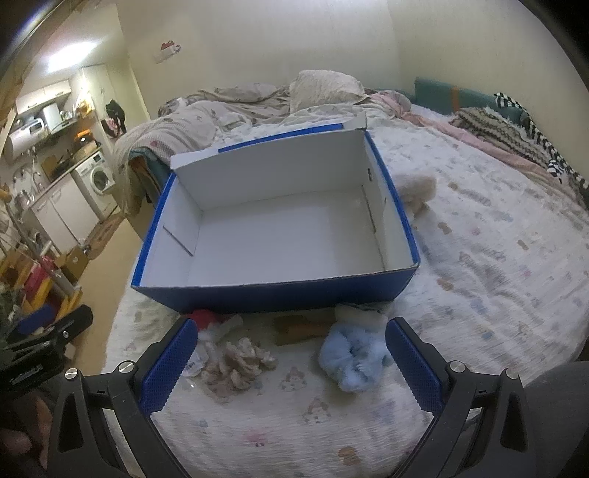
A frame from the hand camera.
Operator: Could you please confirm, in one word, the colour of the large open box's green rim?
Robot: Blue
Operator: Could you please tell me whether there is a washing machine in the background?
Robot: Yes, a white front-loading washing machine is visible on the left.
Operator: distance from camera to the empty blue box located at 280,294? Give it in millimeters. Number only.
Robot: 230
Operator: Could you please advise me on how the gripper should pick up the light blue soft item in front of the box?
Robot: Close the fingers gently around its soft middle and lift it slowly.
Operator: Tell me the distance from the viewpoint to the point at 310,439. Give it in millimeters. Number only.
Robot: 178
